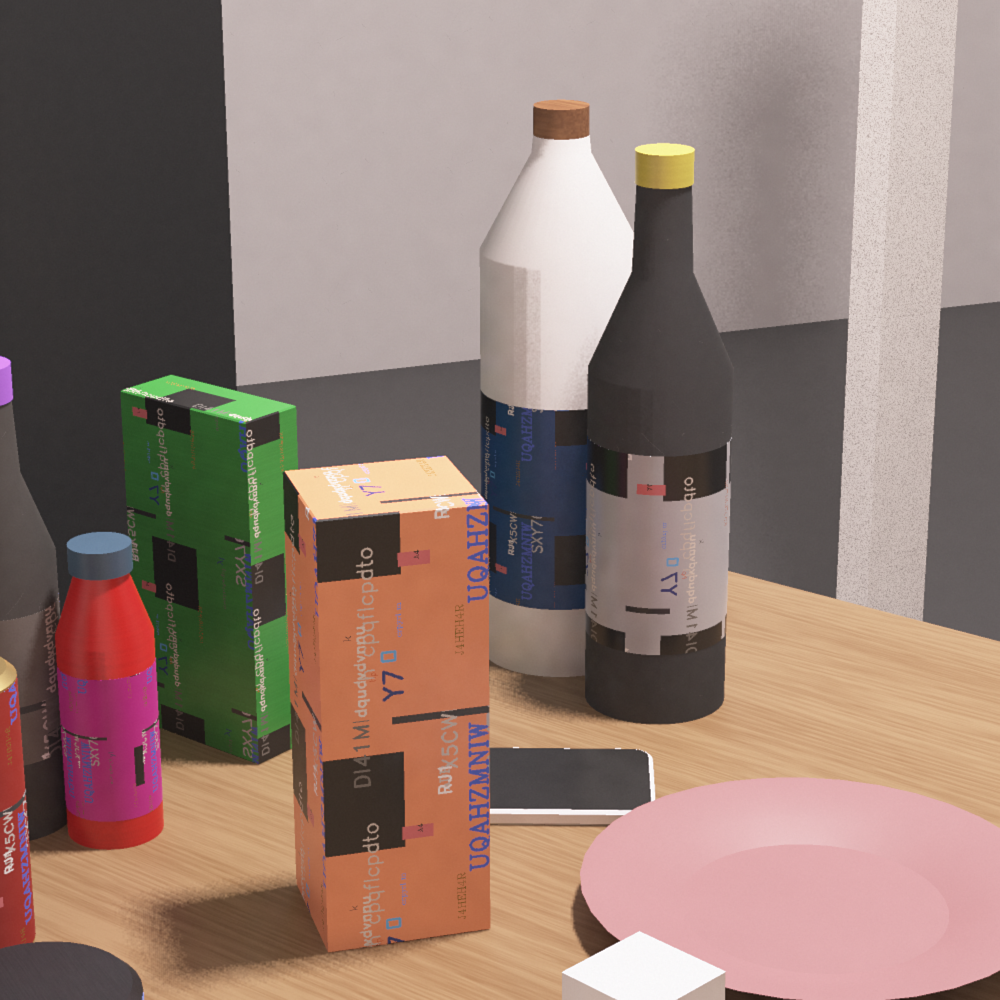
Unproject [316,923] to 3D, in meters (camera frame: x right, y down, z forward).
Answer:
(-0.082, 0.190, 1.124)

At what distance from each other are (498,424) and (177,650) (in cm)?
21.3

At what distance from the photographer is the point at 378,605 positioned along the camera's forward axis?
1.057 meters

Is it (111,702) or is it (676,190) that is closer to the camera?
(111,702)

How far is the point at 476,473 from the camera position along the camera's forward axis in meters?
3.832

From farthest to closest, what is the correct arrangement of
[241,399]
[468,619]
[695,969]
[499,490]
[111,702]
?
[499,490] > [241,399] > [111,702] > [468,619] > [695,969]

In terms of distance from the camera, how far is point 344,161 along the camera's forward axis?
13.844 feet

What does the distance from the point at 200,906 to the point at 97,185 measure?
2.125 feet

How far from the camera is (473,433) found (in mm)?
4021

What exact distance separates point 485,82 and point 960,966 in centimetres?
333.7

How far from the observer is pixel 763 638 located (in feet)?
4.736

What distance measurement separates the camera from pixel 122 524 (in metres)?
1.727

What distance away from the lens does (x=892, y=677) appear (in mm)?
1390

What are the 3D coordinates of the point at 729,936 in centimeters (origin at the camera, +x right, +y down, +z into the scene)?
(10.2, 19.3, 110.9)

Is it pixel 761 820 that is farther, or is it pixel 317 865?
pixel 761 820

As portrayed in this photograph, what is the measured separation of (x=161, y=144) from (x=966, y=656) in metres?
0.647

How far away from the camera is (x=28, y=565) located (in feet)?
3.826

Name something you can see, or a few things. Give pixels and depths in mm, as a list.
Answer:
- bottle [658, 473]: 1285 mm
